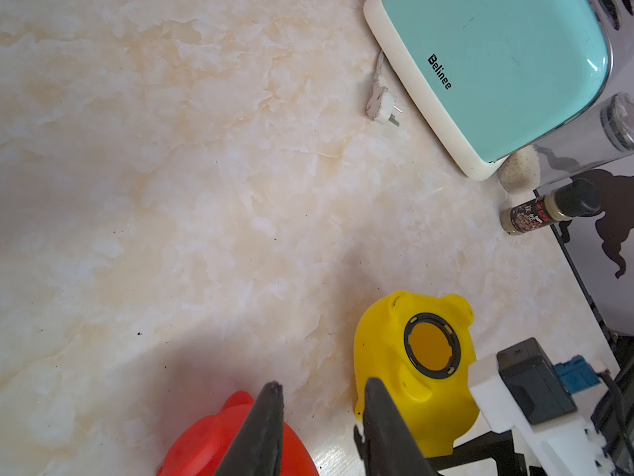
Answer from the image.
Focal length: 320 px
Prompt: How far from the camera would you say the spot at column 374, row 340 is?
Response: 269 millimetres

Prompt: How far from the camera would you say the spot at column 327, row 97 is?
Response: 375 millimetres

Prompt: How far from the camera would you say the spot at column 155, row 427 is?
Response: 246 millimetres

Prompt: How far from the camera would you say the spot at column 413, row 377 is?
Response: 245 millimetres

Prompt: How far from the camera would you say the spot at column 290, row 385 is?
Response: 291 millimetres

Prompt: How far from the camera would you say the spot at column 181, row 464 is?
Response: 185 millimetres

